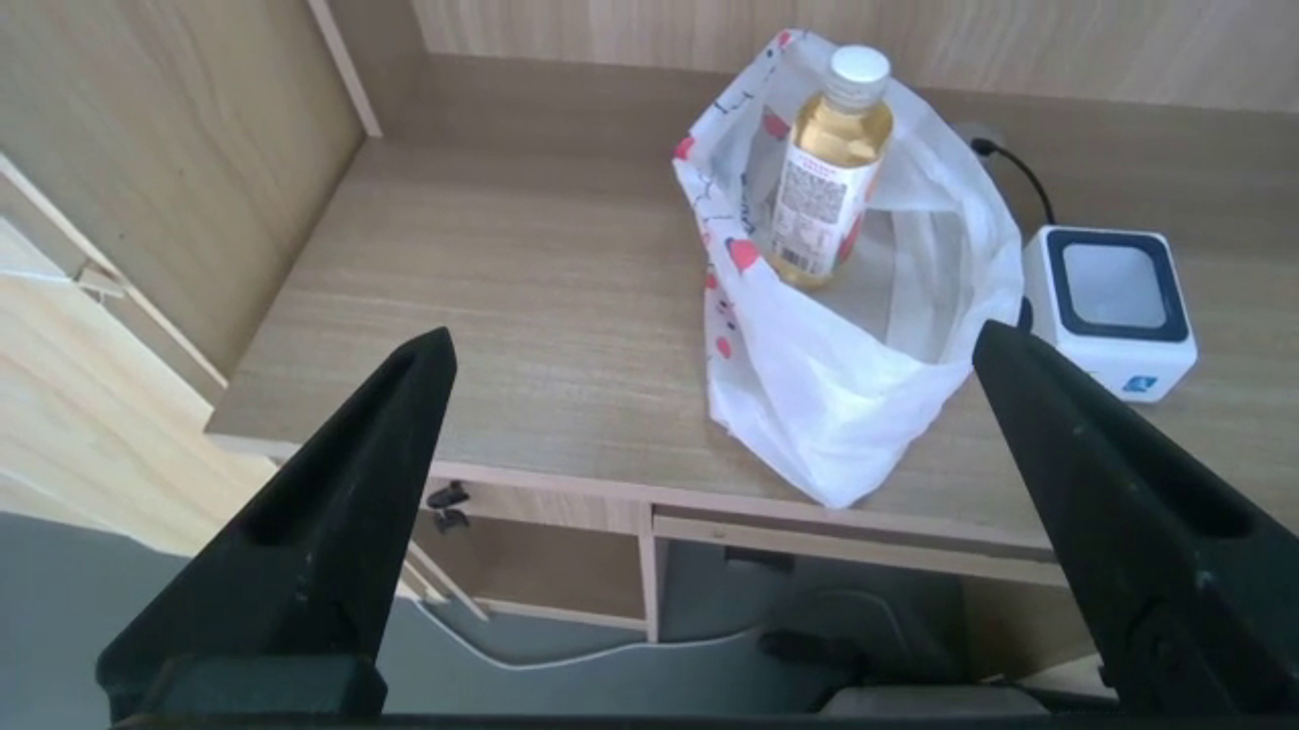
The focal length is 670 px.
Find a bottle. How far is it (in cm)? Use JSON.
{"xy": [841, 130], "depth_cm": 40.8}
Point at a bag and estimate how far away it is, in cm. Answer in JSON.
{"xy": [837, 361], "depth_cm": 35.4}
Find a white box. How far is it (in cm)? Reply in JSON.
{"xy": [1107, 307], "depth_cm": 43.7}
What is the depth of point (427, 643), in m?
1.010
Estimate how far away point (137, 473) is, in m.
0.679
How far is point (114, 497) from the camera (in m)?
0.775
